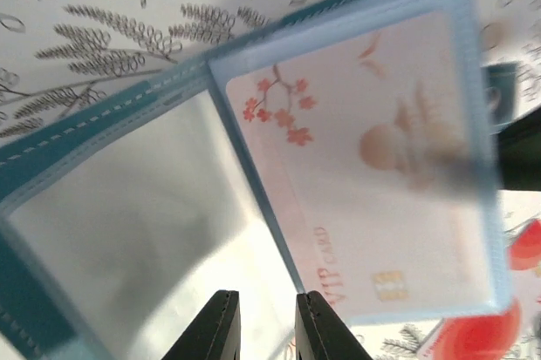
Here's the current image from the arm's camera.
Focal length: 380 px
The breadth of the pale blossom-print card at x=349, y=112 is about 5.5 centimetres.
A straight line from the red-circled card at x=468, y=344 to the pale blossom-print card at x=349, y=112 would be 15.3 centimetres long.
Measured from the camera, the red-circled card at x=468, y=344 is 18.2 centimetres away.
